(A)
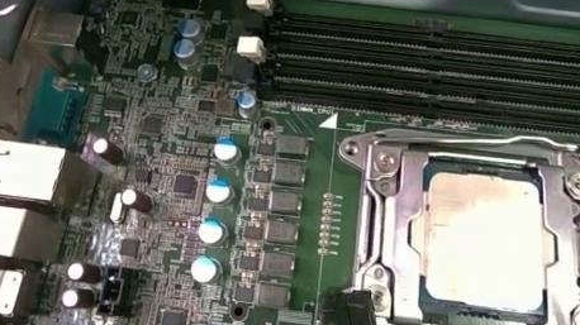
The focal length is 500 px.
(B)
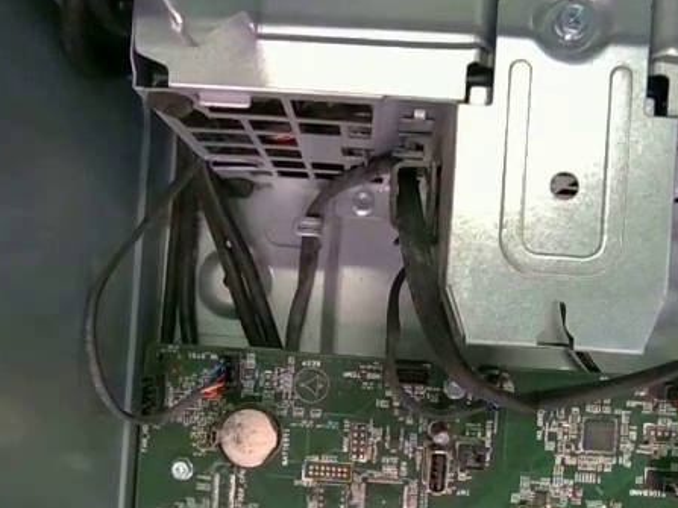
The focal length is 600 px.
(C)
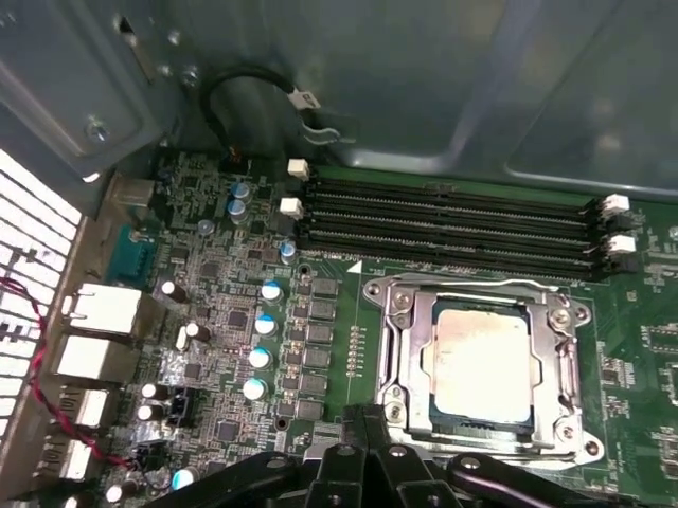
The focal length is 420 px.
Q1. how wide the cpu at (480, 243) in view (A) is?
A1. That'd be about 4.7 cm.

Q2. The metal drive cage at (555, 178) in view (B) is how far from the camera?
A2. 13.1 cm, roughly.

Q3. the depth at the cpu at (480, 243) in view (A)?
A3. Somewhere near 17.0 cm.

